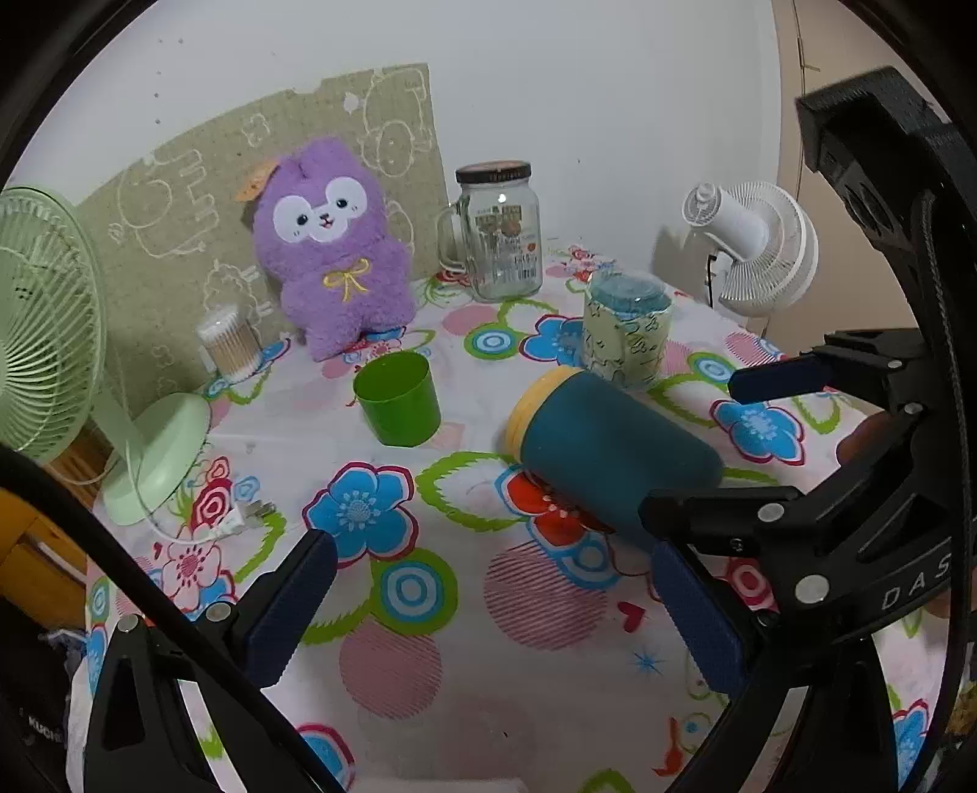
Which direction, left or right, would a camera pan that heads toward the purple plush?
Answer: Left
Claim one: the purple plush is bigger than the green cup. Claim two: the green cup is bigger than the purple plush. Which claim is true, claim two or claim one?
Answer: Claim one
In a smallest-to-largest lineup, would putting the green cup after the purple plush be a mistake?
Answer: Yes
